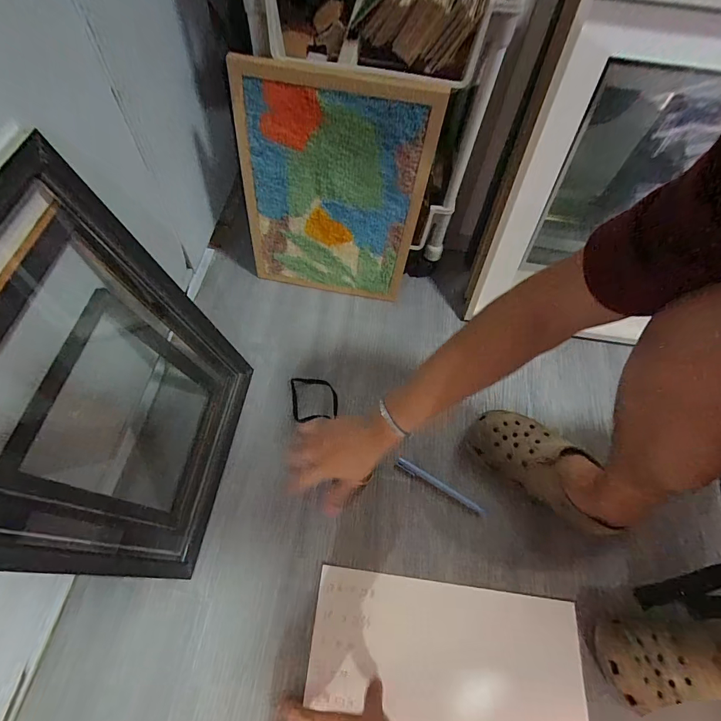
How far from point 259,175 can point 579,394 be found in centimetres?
66.9

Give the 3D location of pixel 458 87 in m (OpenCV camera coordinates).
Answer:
(0.120, -0.340, 0.491)

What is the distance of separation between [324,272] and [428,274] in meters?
0.218

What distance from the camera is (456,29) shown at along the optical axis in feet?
1.478

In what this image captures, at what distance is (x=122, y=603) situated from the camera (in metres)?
0.494

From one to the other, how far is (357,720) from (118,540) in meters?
0.319

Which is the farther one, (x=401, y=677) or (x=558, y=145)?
(x=558, y=145)

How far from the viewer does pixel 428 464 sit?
620 millimetres

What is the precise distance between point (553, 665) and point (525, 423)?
31.9 centimetres

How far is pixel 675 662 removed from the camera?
49.9 centimetres

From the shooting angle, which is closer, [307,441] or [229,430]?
[307,441]

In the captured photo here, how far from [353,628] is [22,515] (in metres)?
0.408

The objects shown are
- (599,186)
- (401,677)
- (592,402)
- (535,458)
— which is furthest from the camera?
(599,186)

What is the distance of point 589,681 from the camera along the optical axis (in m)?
0.510

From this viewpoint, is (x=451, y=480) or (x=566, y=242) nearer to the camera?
(x=451, y=480)

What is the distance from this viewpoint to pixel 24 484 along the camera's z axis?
13.95 inches

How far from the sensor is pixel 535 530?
587mm

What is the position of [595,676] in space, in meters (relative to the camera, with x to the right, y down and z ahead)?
(0.297, 0.401, 0.512)

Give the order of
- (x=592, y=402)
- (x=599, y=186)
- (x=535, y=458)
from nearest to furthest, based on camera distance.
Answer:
(x=535, y=458)
(x=592, y=402)
(x=599, y=186)

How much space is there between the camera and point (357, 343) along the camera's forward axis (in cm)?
71.8

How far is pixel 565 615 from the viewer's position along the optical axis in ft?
1.802

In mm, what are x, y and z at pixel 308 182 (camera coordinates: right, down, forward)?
(-80, -270, 588)

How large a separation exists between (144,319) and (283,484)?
277 millimetres
